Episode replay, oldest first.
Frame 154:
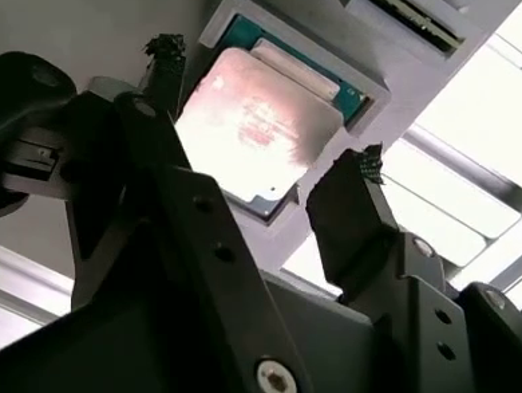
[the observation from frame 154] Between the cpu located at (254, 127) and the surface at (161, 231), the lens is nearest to the surface at (161, 231).
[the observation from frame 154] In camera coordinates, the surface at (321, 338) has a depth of 83 millimetres.
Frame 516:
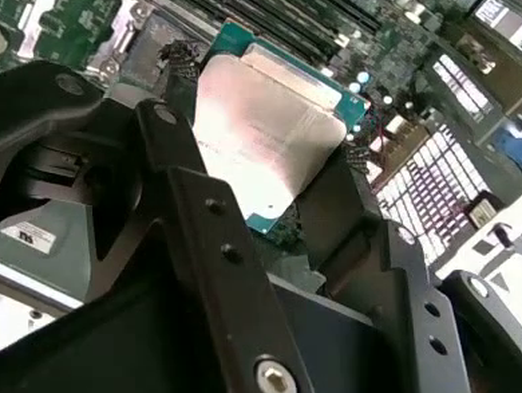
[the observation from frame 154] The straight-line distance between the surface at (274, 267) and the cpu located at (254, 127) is 72 millimetres.
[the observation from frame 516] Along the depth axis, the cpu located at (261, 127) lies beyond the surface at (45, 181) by 44 millimetres.
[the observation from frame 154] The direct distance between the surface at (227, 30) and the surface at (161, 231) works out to 81 millimetres.
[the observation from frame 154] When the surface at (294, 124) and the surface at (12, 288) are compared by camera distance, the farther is the surface at (12, 288).
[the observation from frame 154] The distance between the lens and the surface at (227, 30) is 146 millimetres.
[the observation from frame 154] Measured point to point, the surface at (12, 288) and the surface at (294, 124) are 149 millimetres apart.
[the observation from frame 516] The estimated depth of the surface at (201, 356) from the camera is 67 millimetres.
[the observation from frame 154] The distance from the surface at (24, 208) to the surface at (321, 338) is 149 millimetres.
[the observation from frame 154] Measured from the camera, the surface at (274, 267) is 214 millimetres away.
